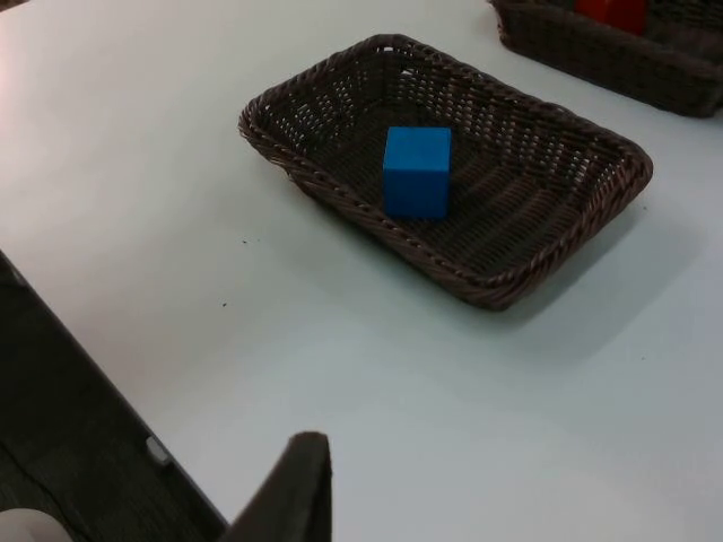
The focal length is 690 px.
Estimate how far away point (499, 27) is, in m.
0.708
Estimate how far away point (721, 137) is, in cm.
61.5
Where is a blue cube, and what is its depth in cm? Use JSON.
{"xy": [418, 151], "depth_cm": 52.2}
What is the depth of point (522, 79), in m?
0.691
